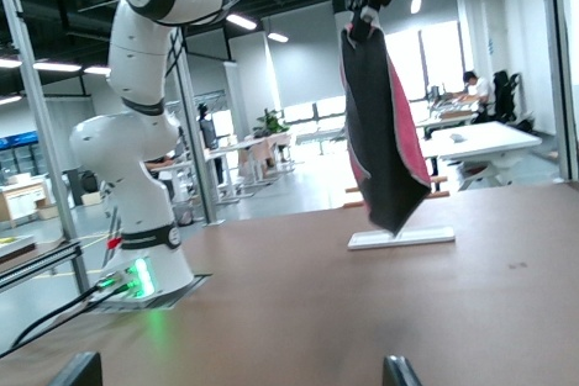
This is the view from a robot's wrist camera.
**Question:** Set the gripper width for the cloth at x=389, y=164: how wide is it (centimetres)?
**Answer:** 9.3 cm

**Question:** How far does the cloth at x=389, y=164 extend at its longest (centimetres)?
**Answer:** 27.2 cm

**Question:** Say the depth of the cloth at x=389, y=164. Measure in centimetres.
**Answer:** 68.1 cm

